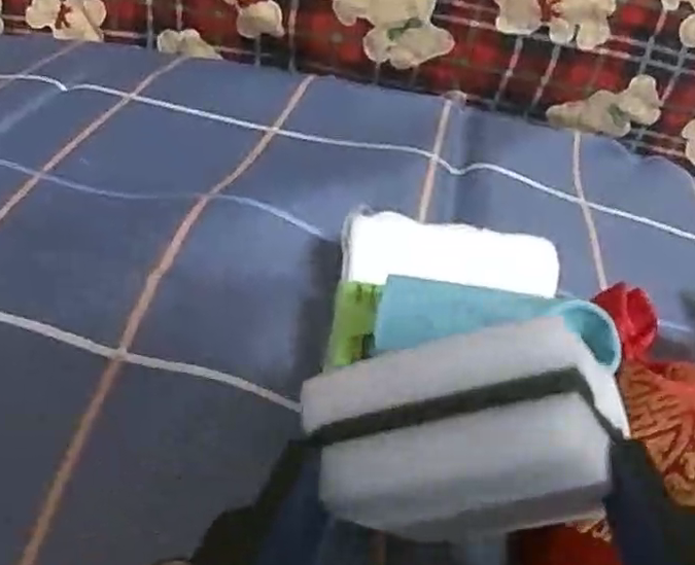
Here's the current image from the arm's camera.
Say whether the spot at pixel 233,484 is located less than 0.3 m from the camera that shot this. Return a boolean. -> True
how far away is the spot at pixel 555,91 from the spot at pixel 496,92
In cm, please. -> About 3.9 cm apart.
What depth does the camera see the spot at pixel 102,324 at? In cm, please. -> Close to 20.1 cm.
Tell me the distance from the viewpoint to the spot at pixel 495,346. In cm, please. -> Estimated at 10.5 cm.
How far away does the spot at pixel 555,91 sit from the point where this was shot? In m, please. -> Estimated at 0.385 m.
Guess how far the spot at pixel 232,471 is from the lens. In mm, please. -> Around 167 mm.
